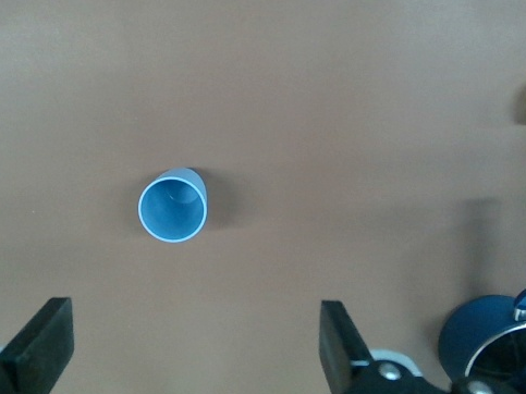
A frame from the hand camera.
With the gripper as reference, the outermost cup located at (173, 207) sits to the left.
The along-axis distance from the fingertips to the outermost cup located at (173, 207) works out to 40.9 cm.
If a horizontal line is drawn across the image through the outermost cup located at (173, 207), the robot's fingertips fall below it.
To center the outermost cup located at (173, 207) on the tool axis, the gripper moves 5.9 cm left and 5.6 cm down.
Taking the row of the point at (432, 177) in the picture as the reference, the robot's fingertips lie below it.
